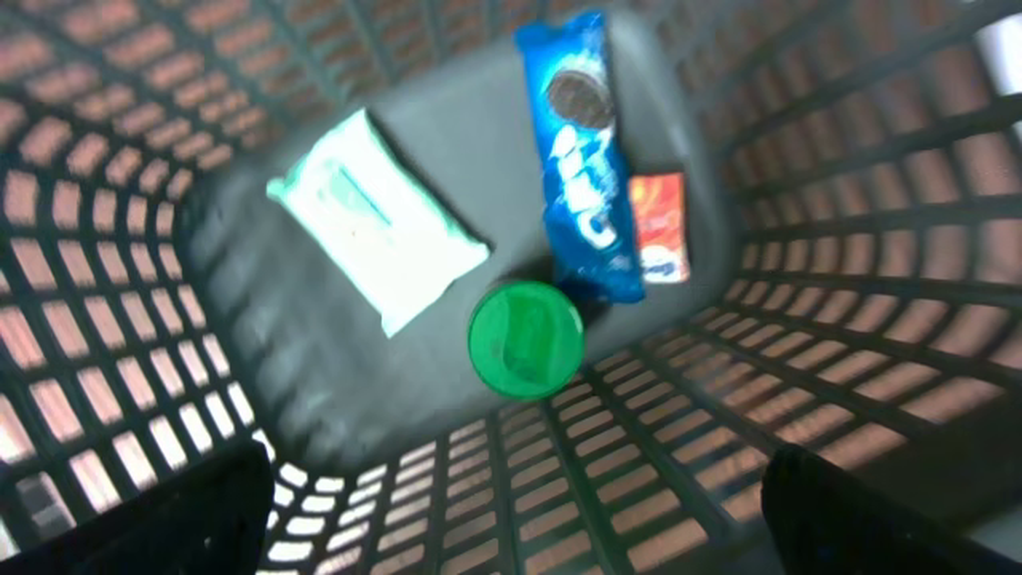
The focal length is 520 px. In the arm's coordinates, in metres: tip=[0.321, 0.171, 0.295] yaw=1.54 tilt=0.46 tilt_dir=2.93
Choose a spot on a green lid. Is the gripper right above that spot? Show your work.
Green lid: at (527, 342)
Going straight down, the gripper lands at: (482, 347)
Error right in the image: about 0.025 m
Error up in the image: about 0.003 m
Image right, in the arm's axes = (cos(yaw), sin(yaw)) = (cos(1.54), sin(1.54)) = (0.031, 1.000)
Image up, in the arm's axes = (-sin(yaw), cos(yaw)) = (-1.000, 0.031)
Move = error right * image right + error up * image up = 0.025 * (0.031, 1.000) + 0.003 * (-1.000, 0.031) = (-0.002, 0.025) m
Goal = tip + move = (0.321, 0.171) + (-0.002, 0.025) = (0.319, 0.196) m
Distance to move = sqrt((-0.002)^2 + 0.025^2) = 0.025 m
Lined up (within 0.02 m)? 0.025 >= 0.02, so no
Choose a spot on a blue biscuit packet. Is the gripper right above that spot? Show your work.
Blue biscuit packet: at (586, 216)
Going straight down, the gripper lands at: (482, 347)
Error right in the image: about 0.069 m
Error up in the image: about 0.079 m
Image right, in the arm's axes = (cos(yaw), sin(yaw)) = (cos(1.54), sin(1.54)) = (0.031, 1.000)
Image up, in the arm's axes = (-sin(yaw), cos(yaw)) = (-1.000, 0.031)
Move = error right * image right + error up * image up = 0.069 * (0.031, 1.000) + 0.079 * (-1.000, 0.031) = (-0.077, 0.071) m
Goal = tip + move = (0.321, 0.171) + (-0.077, 0.071) = (0.244, 0.242) m
Distance to move = sqrt((-0.077)^2 + 0.071^2) = 0.105 m
Lined up (within 0.02 m)? 0.105 >= 0.02, so no
